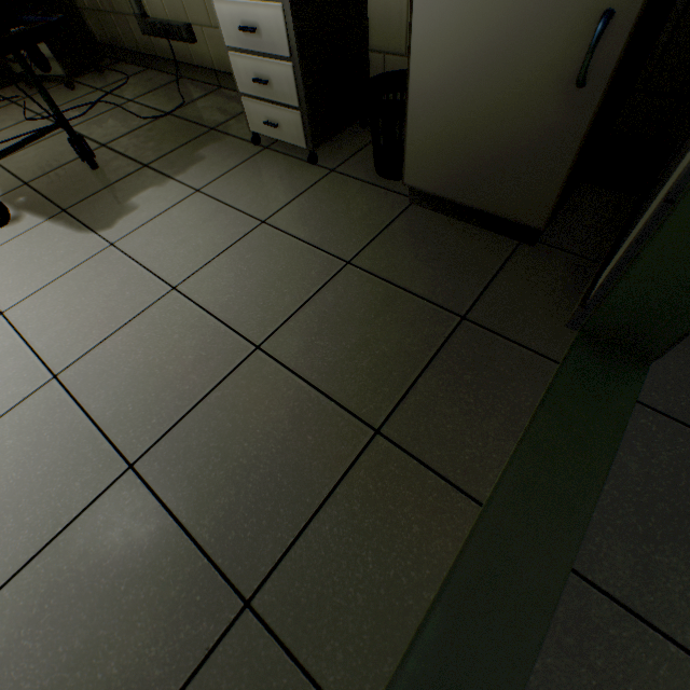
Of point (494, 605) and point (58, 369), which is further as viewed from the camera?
point (58, 369)

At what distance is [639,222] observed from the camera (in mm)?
902

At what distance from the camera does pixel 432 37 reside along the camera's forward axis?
1036 mm

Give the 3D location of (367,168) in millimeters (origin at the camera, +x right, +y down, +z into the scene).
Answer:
(113, -904, 1770)

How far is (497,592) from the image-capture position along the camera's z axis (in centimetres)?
73

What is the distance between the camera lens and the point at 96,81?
2951 millimetres

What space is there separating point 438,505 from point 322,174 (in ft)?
5.29

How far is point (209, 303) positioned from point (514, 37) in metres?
1.24

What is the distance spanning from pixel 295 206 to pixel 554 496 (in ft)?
4.91

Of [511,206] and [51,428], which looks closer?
[51,428]

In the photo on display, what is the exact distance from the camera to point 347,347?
1148 mm

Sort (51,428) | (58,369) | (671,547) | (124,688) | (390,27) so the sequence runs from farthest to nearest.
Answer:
(390,27)
(58,369)
(51,428)
(671,547)
(124,688)

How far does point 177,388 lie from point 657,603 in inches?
51.8

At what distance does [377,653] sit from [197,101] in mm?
3183

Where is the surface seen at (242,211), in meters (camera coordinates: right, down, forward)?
(-0.49, -0.64, 1.65)

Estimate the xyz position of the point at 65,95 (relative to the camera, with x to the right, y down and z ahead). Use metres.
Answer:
(-2.29, -2.04, 2.82)

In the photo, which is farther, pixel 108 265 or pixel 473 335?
pixel 108 265

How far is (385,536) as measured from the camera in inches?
32.6

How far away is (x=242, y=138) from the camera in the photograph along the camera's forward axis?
2.09 metres

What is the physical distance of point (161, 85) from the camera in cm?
275

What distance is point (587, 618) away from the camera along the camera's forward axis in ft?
2.33

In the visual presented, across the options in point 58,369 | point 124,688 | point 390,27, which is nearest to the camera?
point 124,688

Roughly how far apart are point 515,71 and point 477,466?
3.59ft
